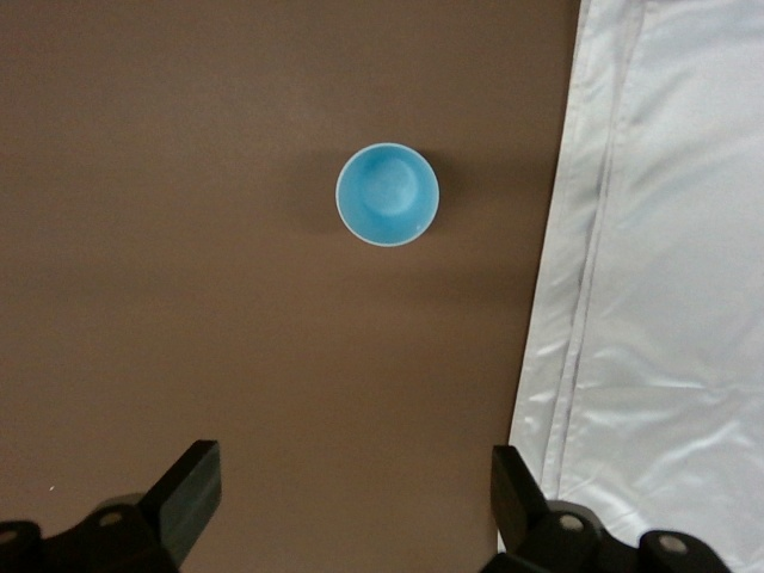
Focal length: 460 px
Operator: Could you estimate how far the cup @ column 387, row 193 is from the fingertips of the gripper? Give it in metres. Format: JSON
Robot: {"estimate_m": 0.288}
